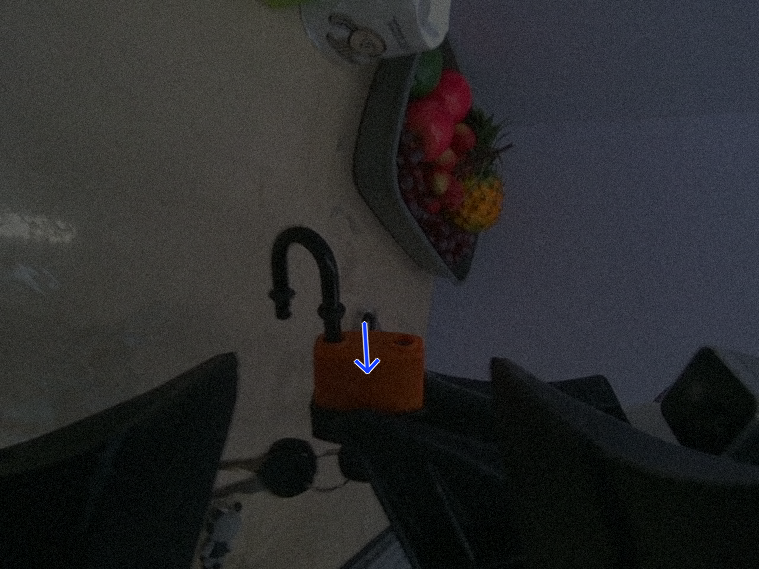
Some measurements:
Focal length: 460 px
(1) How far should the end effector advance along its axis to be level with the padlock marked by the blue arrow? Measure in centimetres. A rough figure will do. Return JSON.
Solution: {"value_cm": 1}
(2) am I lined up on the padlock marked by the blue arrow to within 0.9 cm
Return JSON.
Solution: {"value": false}
